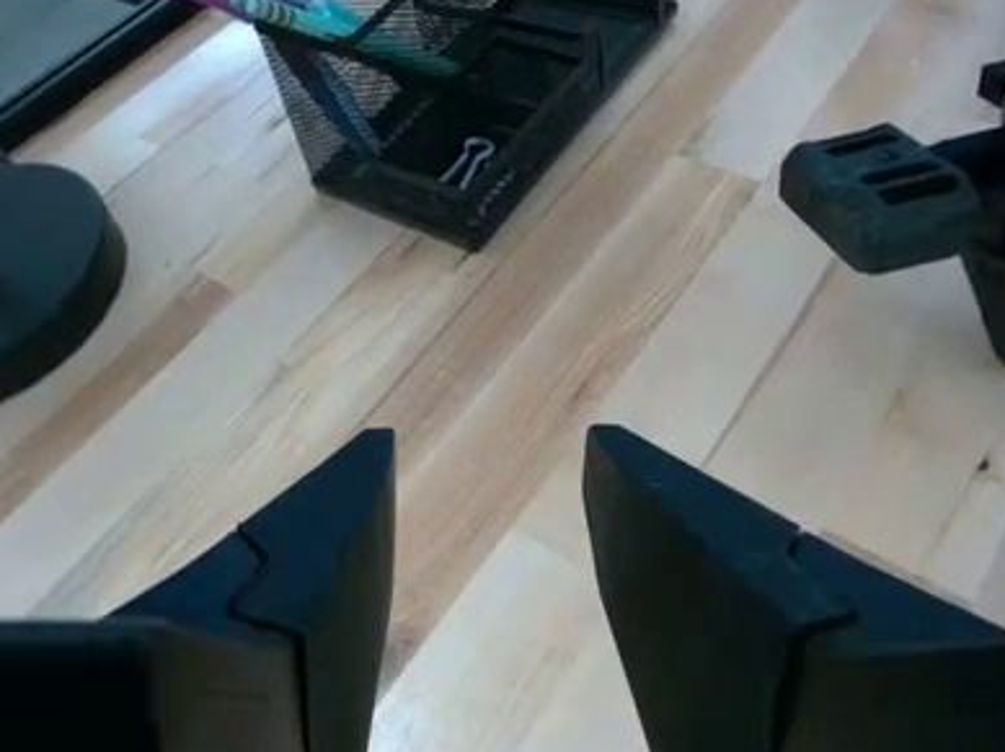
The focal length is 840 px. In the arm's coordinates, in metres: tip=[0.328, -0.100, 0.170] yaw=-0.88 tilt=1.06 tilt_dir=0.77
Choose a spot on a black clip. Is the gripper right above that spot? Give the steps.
Black clip: pixel (471, 161)
Spot straight below the gripper: below the image
Offset right in the image: about -0.009 m
Offset up in the image: about 0.272 m
Image right, in the arm's axes = (cos(yaw), sin(yaw)) = (cos(-0.88), sin(-0.88)) = (0.637, -0.771)
Image up, in the arm's axes = (-sin(yaw), cos(yaw)) = (0.771, 0.637)
Move = offset right * image right + offset up * image up = -0.009 * (0.637, -0.771) + 0.272 * (0.771, 0.637) = (0.204, 0.180) m
Goal = tip + move = (0.328, -0.100) + (0.204, 0.180) = (0.532, 0.080) m
Distance to move = sqrt(0.204^2 + 0.180^2) = 0.272 m
Lined up (within 0.02 m)? 0.272 >= 0.02, so no
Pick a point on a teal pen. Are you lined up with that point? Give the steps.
Teal pen: pixel (337, 21)
Spot straight below the gripper: below the image
Offset right in the image: about -0.060 m
Offset up in the image: about 0.276 m
Image right, in the arm's axes = (cos(yaw), sin(yaw)) = (cos(-0.88), sin(-0.88)) = (0.637, -0.771)
Image up, in the arm's axes = (-sin(yaw), cos(yaw)) = (0.771, 0.637)
Move = offset right * image right + offset up * image up = -0.060 * (0.637, -0.771) + 0.276 * (0.771, 0.637) = (0.175, 0.222) m
Goal = tip + move = (0.328, -0.100) + (0.175, 0.222) = (0.503, 0.122) m
Distance to move = sqrt(0.175^2 + 0.222^2) = 0.283 m
Lined up (within 0.02 m)? 0.283 >= 0.02, so no
